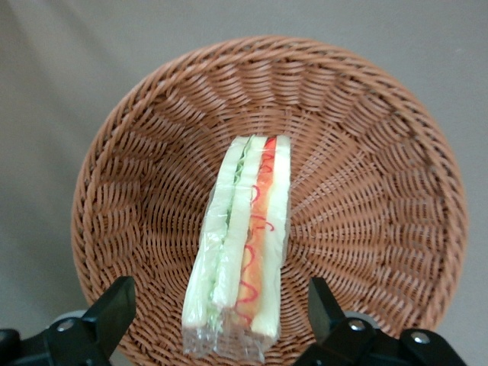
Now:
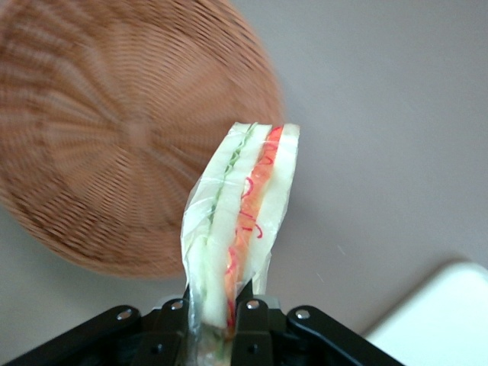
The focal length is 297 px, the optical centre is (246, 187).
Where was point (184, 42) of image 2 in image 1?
[342, 140]
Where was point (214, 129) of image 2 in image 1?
[350, 241]
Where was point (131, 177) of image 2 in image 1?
hidden
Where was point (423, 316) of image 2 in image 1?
out of view
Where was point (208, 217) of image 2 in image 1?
moved
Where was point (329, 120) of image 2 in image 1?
[476, 251]
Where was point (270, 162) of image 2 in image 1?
moved
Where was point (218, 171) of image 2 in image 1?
moved
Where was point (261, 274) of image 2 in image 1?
moved
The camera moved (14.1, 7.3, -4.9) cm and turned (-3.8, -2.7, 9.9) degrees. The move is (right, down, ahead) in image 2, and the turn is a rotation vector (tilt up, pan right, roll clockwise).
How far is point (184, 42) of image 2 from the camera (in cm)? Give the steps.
In image 1: (342, 140)
Lens distortion: small
Without the rotation = (342, 140) rotated by (3.8, 2.7, -9.9) degrees = (348, 101)
Shift in x = 348 − 184 = 164 px
Pixels from centre = 348 − 246 = 102 px
Depth = (focal length × move right − pixels from centre × move ahead) ÷ shift = (297 × 14.1 − 102 × (-4.9)) ÷ 164 = (4187.7 − (-499.8)) ÷ 164 = 4687.5 ÷ 164 = 28.6 cm
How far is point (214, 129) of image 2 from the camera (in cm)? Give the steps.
In image 1: (350, 241)
Lens distortion: small
Without the rotation = (350, 241) rotated by (3.8, 2.7, -9.9) degrees = (371, 202)
Shift in x = 371 − 214 = 157 px
Pixels from centre = 371 − 246 = 125 px
Depth = (focal length × move right − pixels from centre × move ahead) ÷ shift = (297 × 14.1 − 125 × (-4.9)) ÷ 157 = (4187.7 − (-612.5)) ÷ 157 = 4800.2 ÷ 157 = 30.6 cm
